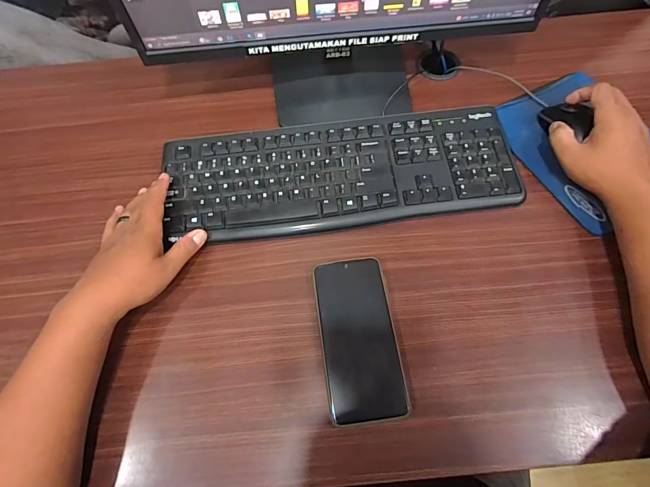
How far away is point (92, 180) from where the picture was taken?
1.592ft

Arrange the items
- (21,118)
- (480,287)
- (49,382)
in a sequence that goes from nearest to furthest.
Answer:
(49,382) < (480,287) < (21,118)

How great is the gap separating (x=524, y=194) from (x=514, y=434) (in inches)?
10.38

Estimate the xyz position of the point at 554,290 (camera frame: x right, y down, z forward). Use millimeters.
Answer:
(254, 52, 405)

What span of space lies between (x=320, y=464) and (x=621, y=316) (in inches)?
13.61

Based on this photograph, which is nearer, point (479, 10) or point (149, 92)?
point (479, 10)

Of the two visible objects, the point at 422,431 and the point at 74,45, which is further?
the point at 74,45

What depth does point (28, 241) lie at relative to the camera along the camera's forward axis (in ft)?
1.49

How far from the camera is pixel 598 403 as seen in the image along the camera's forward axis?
14.18 inches

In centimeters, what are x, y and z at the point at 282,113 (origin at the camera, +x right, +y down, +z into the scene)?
(-6.0, -18.4, 51.0)

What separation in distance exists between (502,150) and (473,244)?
0.13m

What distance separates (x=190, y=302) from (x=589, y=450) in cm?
42.1

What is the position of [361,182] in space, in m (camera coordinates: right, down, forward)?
(0.045, -0.074, 0.442)

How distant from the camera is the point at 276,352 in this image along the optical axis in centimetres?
38.4

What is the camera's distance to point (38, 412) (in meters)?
0.30

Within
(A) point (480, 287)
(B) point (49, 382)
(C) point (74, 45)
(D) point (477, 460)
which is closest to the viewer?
(B) point (49, 382)

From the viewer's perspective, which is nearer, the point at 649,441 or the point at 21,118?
the point at 649,441

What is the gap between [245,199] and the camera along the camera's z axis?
0.44 metres

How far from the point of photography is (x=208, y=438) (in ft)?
1.17

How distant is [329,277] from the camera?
401 millimetres

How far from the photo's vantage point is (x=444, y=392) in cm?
36.5

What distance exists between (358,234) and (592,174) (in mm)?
272

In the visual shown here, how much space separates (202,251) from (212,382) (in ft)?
0.49
